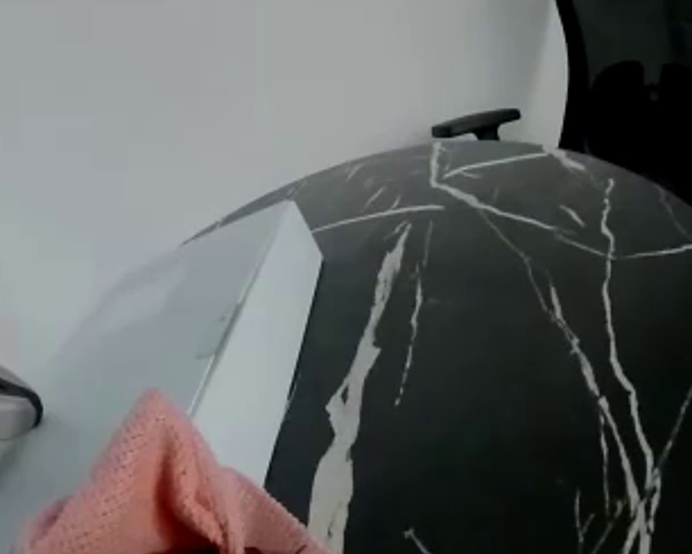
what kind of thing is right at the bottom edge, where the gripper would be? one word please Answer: cloth
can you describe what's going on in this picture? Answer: a dark, rounded tabletop with pale marble-like veins fills much of the view, with a white boxy object on its left side. a crumpled pinkish-orange cloth is at the bottom, in front of the white object. behind the table there's a pale wall and some black shapes that look like parts of a chair.
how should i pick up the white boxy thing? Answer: grip opposite sides and lift it steadily
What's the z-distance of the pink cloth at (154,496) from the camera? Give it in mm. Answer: 71 millimetres
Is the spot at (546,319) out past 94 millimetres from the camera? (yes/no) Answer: yes
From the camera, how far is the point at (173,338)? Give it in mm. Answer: 167 millimetres
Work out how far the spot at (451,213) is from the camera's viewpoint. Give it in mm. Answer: 291 millimetres
